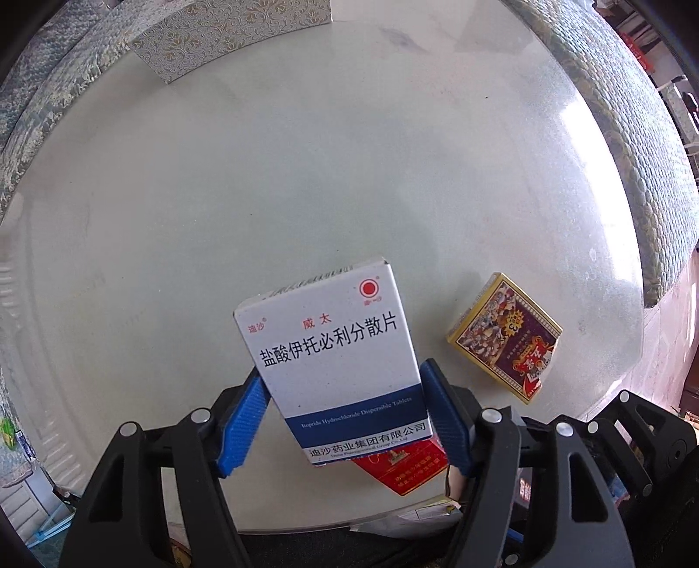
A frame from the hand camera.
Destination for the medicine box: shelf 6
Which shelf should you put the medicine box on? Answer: shelf 6
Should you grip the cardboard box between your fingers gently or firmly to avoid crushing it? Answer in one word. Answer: Gently
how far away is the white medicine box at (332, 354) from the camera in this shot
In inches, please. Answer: Around 3.8 inches.
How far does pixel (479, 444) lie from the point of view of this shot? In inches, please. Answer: Close to 2.6 inches.
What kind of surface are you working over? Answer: It is a pale, rounded tabletop with a slightly shiny finish.
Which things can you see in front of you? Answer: white medicine box, small purple-and-gold box, red packet, patterned box
